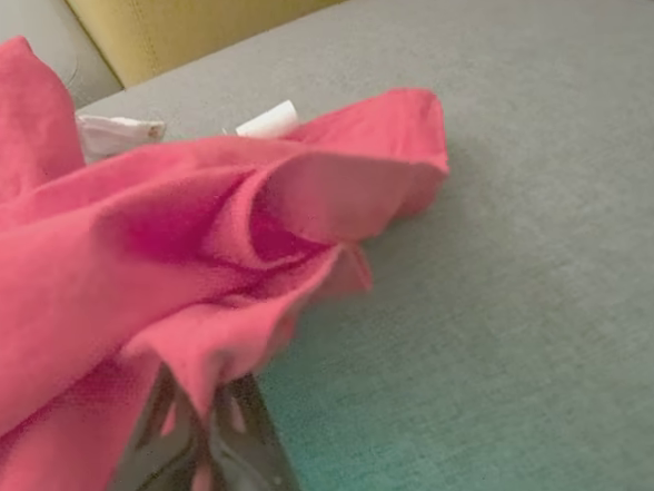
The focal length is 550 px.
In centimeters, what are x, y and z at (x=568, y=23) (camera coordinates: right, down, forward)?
(12.1, -11.3, 33.3)

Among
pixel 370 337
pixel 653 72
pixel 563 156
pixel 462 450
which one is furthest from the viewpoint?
pixel 653 72

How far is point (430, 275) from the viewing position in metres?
0.195

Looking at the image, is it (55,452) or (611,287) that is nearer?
(55,452)

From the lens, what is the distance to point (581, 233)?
8.04 inches

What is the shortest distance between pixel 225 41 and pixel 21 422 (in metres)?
0.465

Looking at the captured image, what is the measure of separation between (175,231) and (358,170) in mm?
53

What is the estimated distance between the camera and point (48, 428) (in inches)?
4.43

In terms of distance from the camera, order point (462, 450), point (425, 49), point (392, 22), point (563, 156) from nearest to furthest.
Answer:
point (462, 450) < point (563, 156) < point (425, 49) < point (392, 22)

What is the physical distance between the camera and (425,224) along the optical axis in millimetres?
214

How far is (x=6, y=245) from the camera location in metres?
0.118

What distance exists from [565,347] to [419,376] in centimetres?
4.1

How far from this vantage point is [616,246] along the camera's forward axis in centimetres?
19.9

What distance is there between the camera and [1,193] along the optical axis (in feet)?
0.588

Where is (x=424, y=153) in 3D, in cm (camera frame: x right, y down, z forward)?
(3.3, -3.2, 21.5)

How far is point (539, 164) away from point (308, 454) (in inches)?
5.77

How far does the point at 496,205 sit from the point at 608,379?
76mm

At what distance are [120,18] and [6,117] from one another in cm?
36.6

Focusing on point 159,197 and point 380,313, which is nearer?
point 159,197

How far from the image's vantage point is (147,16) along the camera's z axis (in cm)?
48.7

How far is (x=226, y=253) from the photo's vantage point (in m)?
0.133

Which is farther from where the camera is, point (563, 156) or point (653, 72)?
point (653, 72)

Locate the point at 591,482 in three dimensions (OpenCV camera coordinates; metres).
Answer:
(0.064, 0.058, 0.144)
